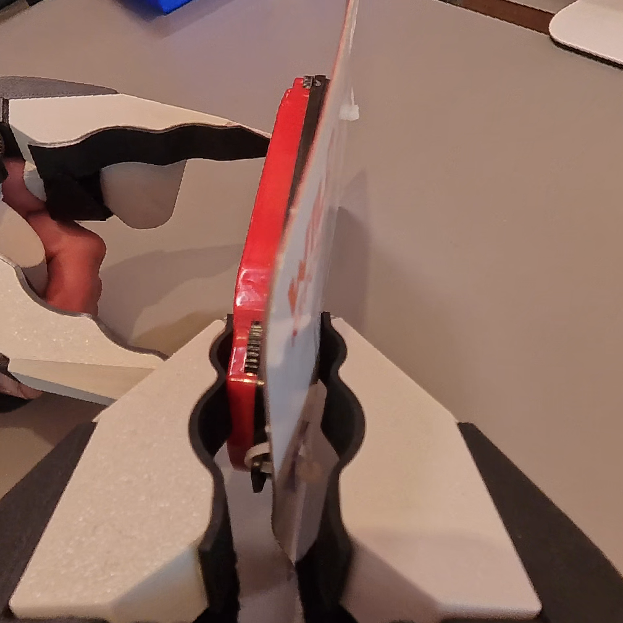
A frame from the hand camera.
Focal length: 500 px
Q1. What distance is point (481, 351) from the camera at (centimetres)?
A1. It's roughly 20.3 cm from the lens.

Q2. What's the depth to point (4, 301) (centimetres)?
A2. Estimated at 14.4 cm.

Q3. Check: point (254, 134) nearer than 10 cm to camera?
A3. nope

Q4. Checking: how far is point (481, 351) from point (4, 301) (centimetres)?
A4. roughly 17.1 cm

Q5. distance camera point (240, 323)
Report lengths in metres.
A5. Maybe 0.122 m.

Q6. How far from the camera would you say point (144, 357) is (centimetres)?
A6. Its depth is about 14.0 cm.

